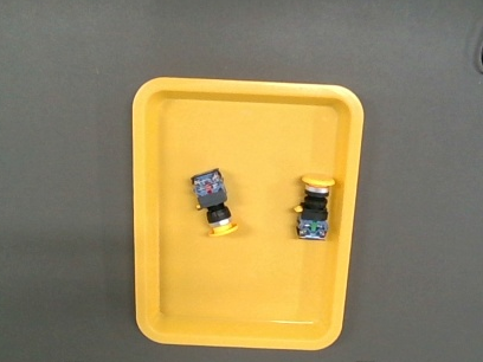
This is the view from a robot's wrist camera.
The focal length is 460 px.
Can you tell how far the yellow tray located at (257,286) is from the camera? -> approximately 60.7 cm
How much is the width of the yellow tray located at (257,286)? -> approximately 26.4 cm
